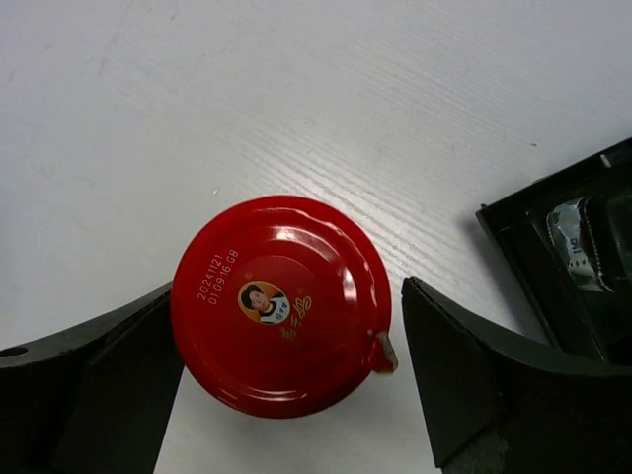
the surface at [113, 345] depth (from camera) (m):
0.088
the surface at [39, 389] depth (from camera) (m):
0.065
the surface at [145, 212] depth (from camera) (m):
0.253
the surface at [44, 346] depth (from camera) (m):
0.080
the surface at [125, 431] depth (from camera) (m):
0.095
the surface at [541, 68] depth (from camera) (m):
0.252
